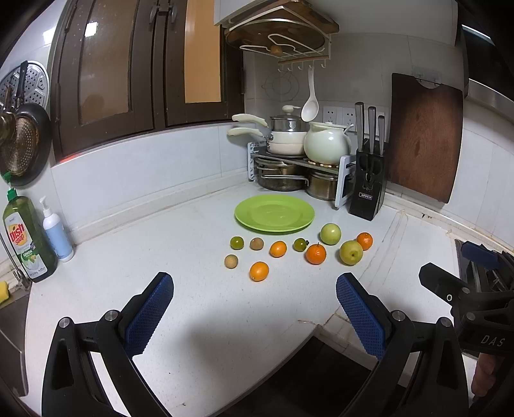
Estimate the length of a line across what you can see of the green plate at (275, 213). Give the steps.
Physical size ≈ 22.3 cm
Edge pixels: (234, 213), (314, 213)
Apparent size = 314 − 234 = 80 px
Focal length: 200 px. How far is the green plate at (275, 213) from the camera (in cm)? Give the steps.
Distance from the camera = focal length × physical size / apparent size = 200 × 22.3 / 80 = 55.8 cm
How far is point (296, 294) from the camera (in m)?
0.31
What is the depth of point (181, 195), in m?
0.65
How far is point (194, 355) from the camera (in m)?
0.21
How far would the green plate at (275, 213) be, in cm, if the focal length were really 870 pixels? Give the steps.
Distance from the camera = focal length × physical size / apparent size = 870 × 22.3 / 80 = 242.5 cm
